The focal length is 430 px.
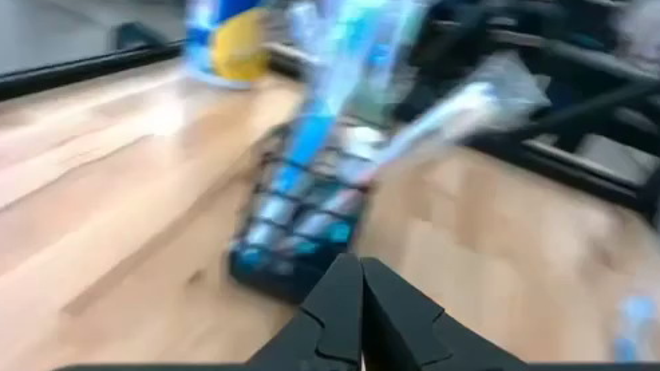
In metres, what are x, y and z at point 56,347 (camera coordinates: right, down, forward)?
(-0.144, 0.085, 0.220)

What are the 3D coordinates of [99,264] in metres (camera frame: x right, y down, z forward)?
(-0.152, 0.052, 0.279)

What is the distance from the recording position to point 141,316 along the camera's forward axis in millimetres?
251

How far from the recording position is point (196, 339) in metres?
0.248

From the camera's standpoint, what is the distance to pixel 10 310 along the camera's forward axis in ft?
0.769

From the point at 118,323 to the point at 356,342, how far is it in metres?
0.225

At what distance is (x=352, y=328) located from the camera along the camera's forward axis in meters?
0.068

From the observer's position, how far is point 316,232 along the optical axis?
27.1 centimetres

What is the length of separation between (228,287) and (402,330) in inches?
9.51

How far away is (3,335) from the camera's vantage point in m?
0.219

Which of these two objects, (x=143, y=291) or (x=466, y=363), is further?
(x=143, y=291)

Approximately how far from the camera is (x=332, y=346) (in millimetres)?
62

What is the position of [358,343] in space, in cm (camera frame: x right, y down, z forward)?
(0.4, 2.4, 6.5)

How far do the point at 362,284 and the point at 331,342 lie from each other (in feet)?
0.082

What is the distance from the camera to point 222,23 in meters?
0.538

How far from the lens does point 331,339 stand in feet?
0.210

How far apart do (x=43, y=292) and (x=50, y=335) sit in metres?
0.036

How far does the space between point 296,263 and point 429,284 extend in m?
0.133

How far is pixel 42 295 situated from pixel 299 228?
157 mm
